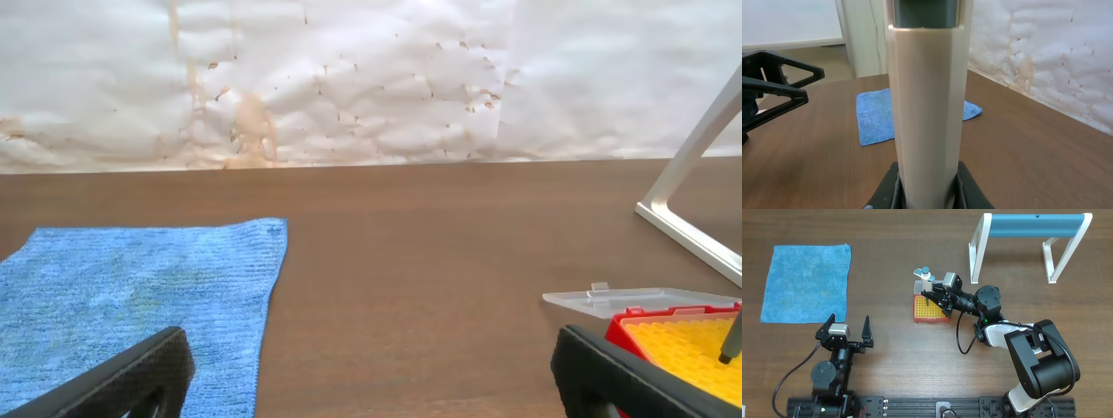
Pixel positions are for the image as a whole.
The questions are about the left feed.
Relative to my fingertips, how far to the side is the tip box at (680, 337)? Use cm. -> 19.2 centimetres right, more or less.
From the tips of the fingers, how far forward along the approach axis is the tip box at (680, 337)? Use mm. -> The tip box at (680, 337): 116 millimetres.
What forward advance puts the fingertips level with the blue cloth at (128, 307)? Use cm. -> 17.5 centimetres or so.
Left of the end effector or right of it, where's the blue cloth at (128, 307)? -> Left, no doubt.
